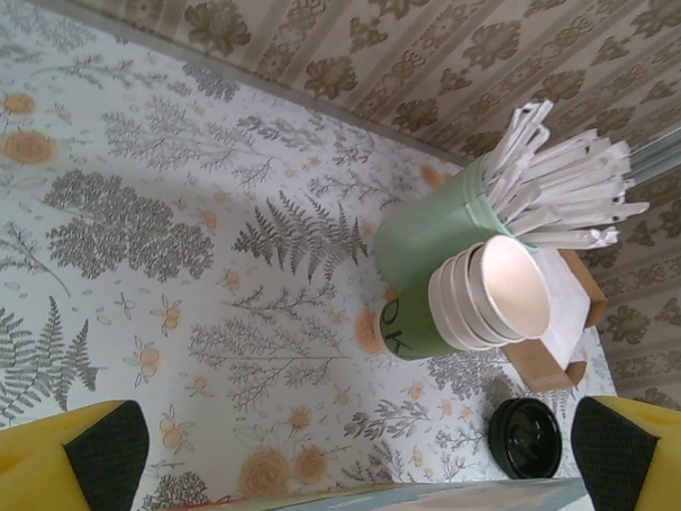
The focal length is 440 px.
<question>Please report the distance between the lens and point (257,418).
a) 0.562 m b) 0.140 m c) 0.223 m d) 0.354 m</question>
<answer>d</answer>
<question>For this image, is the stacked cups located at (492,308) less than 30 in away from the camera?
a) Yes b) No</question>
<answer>a</answer>
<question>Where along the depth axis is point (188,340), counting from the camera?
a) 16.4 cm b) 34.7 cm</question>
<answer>b</answer>
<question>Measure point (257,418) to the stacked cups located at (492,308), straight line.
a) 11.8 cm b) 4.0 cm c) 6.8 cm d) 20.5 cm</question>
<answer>d</answer>
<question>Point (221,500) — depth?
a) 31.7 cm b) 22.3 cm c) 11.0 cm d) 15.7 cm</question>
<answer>a</answer>
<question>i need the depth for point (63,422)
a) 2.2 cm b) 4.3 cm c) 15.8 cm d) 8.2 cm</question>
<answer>d</answer>
